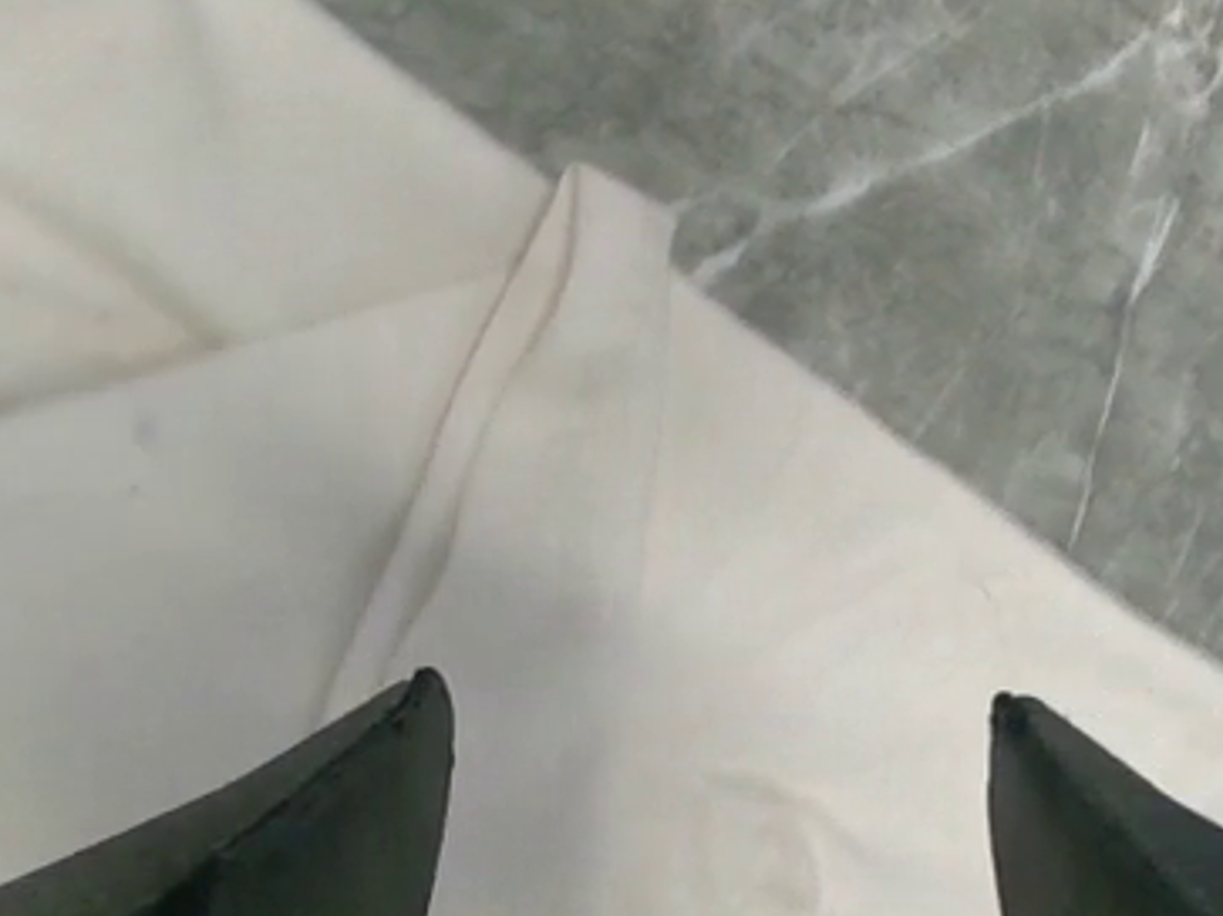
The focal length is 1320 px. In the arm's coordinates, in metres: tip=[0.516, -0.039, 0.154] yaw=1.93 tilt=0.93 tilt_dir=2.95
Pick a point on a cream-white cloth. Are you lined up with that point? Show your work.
Cream-white cloth: at (173, 392)
Going straight down, the gripper lands at: (348, 573)
Error right in the image: about -0.031 m
Error up in the image: about 0.036 m
Image right, in the arm's axes = (cos(yaw), sin(yaw)) = (cos(1.93), sin(1.93)) = (-0.352, 0.936)
Image up, in the arm's axes = (-sin(yaw), cos(yaw)) = (-0.936, -0.352)
Move = error right * image right + error up * image up = -0.031 * (-0.352, 0.936) + 0.036 * (-0.936, -0.352) = (-0.023, -0.042) m
Target = tip + move = (0.516, -0.039) + (-0.023, -0.042) = (0.493, -0.081) m
Length of the move = sqrt((-0.023)^2 + (-0.042)^2) = 0.048 m
Lined up (within 0.02 m)? 0.048 >= 0.02, so no
